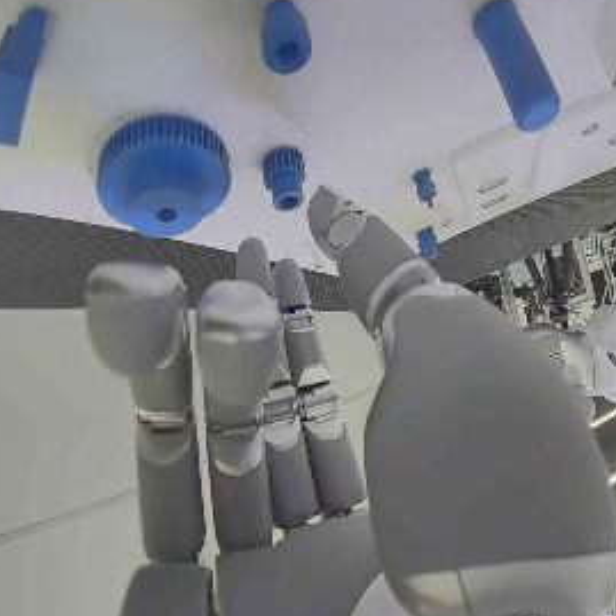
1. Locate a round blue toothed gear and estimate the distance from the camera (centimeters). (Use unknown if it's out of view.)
[163, 172], 11.9 centimetres
